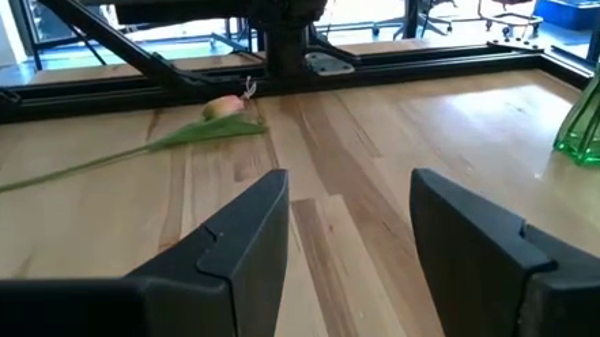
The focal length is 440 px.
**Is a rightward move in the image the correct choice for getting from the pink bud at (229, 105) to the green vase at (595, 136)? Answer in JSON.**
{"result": "yes"}

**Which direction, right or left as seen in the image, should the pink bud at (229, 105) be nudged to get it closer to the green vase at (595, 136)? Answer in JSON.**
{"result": "right"}

